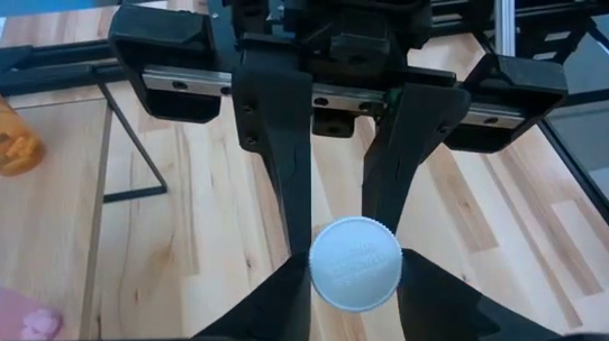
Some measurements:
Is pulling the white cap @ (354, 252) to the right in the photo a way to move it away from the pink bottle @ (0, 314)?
Yes.
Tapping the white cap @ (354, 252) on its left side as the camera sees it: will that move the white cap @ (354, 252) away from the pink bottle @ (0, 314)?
Yes.
